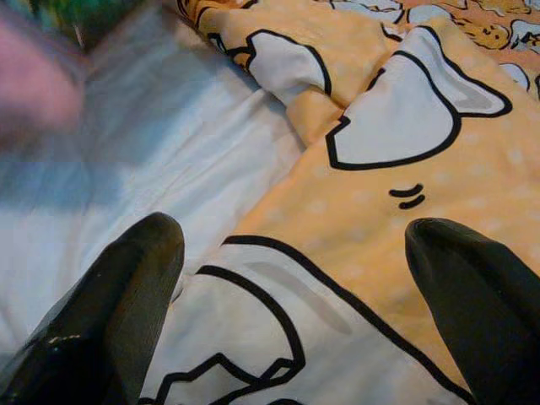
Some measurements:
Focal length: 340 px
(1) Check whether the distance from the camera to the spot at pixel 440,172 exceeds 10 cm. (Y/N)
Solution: Y
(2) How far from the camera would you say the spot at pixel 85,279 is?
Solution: Roughly 6.7 cm from the viewpoint.
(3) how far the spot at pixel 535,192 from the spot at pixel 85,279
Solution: It comes to 26.5 cm.
